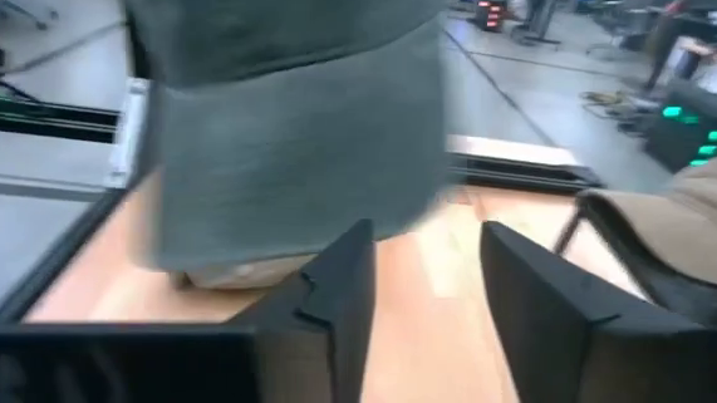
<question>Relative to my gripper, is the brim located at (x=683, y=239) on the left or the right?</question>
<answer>Right, judging by the image.</answer>
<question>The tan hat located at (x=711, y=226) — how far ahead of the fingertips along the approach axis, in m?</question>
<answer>0.197 m more.</answer>
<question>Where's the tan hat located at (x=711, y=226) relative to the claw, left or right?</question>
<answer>The answer is right.</answer>
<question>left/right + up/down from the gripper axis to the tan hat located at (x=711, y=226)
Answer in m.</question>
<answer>It's 0.255 m to the right and 0.098 m down.</answer>
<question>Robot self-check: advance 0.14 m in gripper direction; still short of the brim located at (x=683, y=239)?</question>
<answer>Yes</answer>
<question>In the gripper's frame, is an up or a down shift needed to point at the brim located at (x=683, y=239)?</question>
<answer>In the gripper's frame, pointing straight at the brim located at (x=683, y=239) requires the gripper to move down.</answer>
